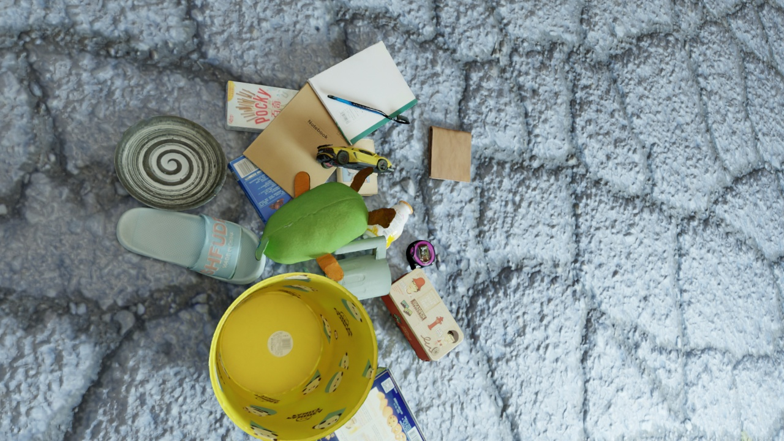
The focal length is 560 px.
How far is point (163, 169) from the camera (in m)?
0.945
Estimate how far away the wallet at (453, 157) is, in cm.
120.7
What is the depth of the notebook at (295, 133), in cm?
105.3
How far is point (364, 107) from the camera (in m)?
1.101
